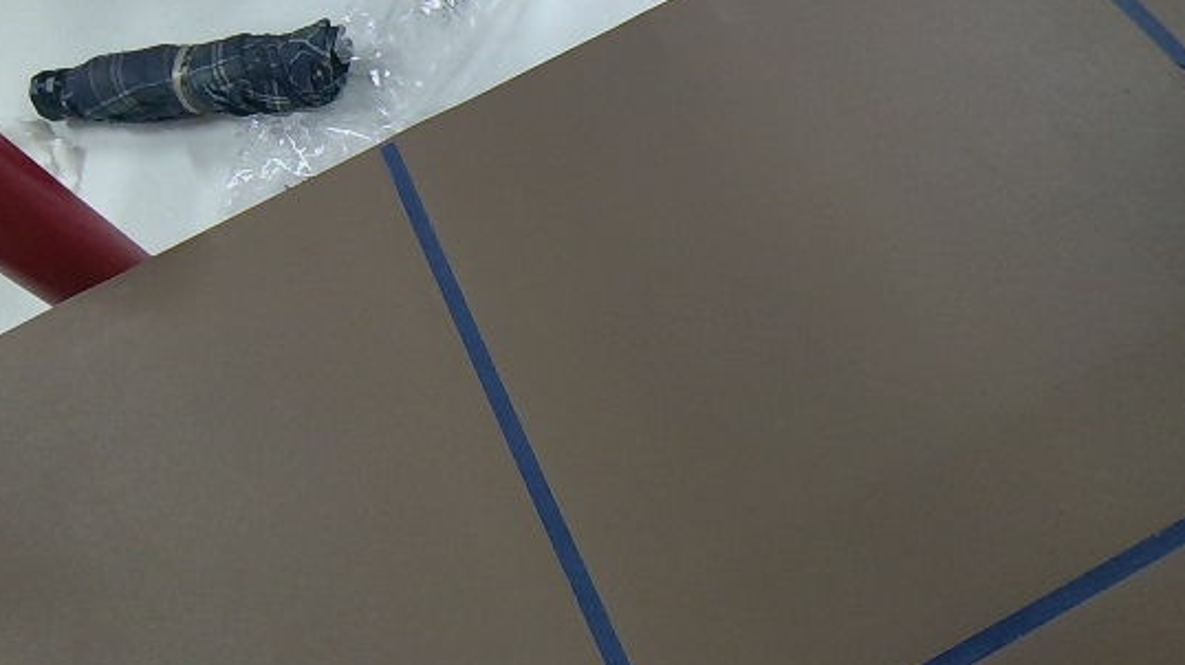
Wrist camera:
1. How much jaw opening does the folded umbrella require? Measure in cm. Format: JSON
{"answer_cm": 5.1}
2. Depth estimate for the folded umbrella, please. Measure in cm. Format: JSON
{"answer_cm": 71.9}
